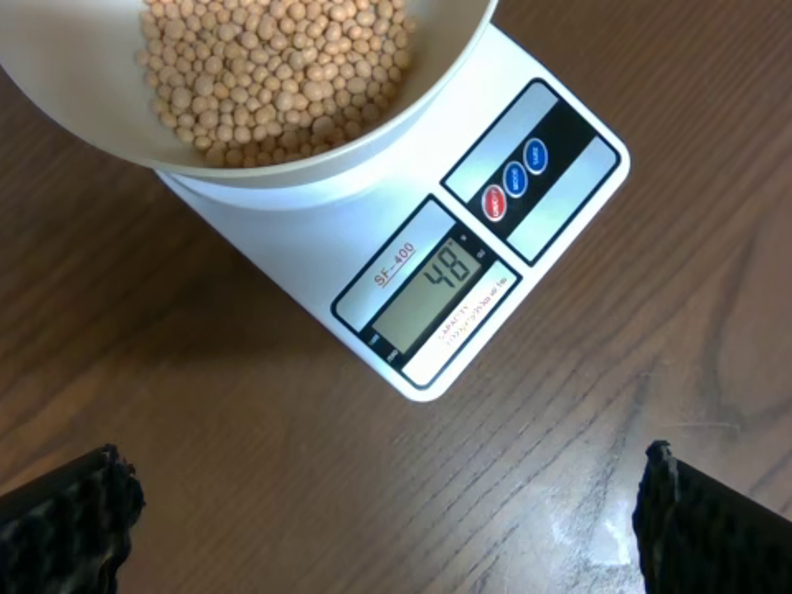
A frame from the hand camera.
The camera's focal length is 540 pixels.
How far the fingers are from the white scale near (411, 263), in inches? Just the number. 6
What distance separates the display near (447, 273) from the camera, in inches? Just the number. 9
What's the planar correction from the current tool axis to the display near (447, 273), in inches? right 1; down 1
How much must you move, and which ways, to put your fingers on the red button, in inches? right 2; up 0; forward 6
